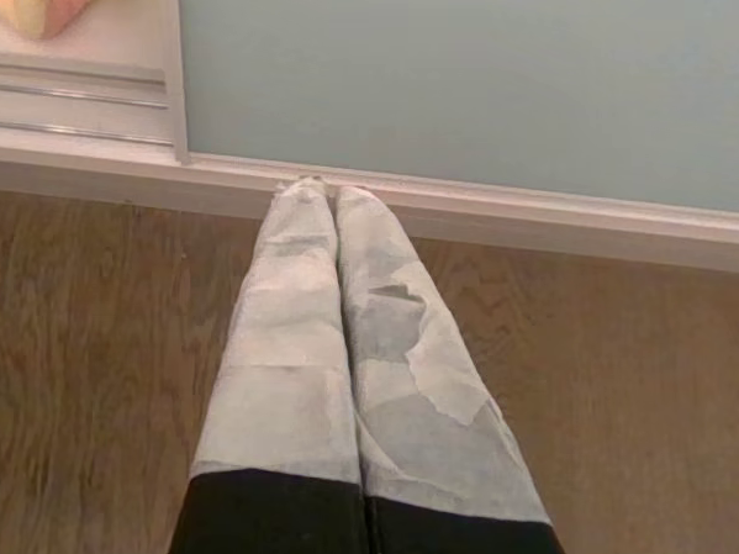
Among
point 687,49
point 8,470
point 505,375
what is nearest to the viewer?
point 687,49

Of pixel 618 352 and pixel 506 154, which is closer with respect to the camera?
pixel 506 154

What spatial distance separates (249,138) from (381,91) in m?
0.123

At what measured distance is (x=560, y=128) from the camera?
2.084ft

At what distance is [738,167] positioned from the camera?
680mm

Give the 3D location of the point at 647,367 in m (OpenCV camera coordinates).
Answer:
(0.247, 0.081, 0.770)

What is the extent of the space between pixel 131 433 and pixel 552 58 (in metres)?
0.440

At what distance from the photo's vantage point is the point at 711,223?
2.457 ft

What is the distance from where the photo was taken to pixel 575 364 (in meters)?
0.757

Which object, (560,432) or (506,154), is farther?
(560,432)

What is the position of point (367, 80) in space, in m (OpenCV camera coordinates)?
(-0.004, -0.144, 0.582)

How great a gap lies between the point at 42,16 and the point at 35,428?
0.356 meters

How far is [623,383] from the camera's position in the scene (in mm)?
759

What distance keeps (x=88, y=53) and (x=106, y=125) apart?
2.98 inches

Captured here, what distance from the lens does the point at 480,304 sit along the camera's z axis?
0.761 m

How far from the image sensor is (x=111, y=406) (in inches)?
25.97

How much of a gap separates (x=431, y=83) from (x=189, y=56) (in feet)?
0.579

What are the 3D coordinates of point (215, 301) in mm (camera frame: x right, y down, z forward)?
(-142, 22, 711)

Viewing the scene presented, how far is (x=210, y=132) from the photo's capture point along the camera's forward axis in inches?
25.27

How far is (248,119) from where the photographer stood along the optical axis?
2.058 feet

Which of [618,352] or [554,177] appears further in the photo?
[618,352]

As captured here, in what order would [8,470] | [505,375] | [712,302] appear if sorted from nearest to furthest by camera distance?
[8,470], [505,375], [712,302]

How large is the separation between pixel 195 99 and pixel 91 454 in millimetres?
305
